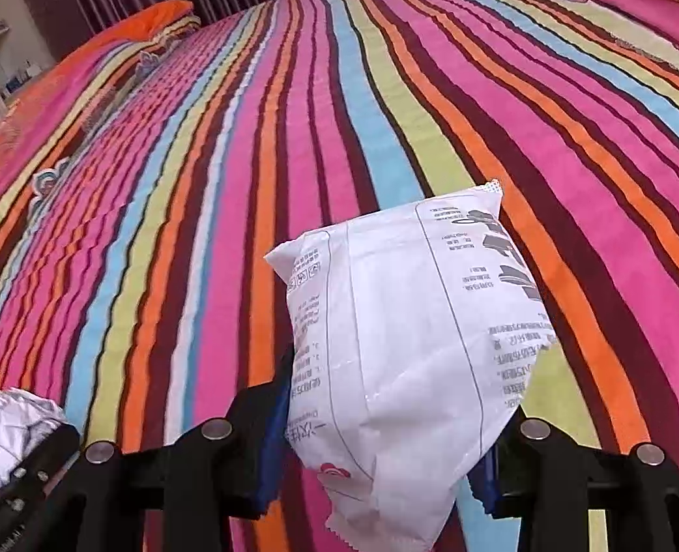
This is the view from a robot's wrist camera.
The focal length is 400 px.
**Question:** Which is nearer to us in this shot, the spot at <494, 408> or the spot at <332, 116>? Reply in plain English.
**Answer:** Closer: the spot at <494, 408>

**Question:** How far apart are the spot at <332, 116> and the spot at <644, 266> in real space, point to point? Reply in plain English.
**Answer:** Roughly 31.9 centimeters.

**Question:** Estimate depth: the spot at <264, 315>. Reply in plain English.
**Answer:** Estimated at 24.6 centimeters.

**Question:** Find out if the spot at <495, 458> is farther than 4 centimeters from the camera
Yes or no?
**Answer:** Yes.

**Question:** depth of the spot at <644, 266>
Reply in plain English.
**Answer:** 17.6 centimeters or so.

